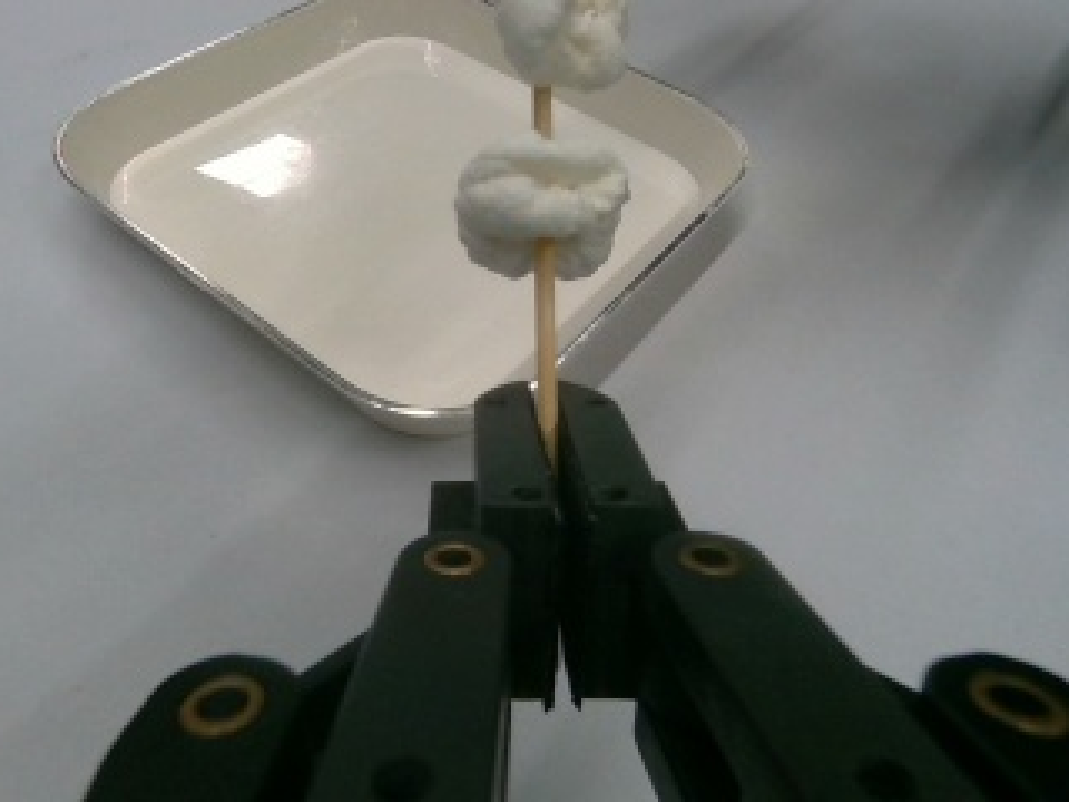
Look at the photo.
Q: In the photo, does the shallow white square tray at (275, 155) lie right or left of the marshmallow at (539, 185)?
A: left
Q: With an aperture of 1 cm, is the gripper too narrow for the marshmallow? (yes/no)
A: Yes.
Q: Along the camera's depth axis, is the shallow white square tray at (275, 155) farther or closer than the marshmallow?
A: farther
